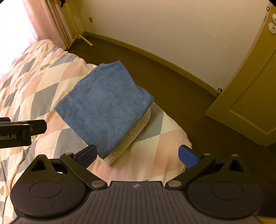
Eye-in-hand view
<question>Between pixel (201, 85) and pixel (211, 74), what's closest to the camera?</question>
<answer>Pixel (211, 74).</answer>
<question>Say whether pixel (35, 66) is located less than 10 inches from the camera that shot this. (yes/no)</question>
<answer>No.</answer>
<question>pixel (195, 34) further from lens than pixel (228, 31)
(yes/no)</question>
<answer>Yes.</answer>
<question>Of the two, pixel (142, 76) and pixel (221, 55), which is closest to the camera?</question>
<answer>Pixel (221, 55).</answer>
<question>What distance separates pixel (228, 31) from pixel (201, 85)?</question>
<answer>26.2 inches.</answer>
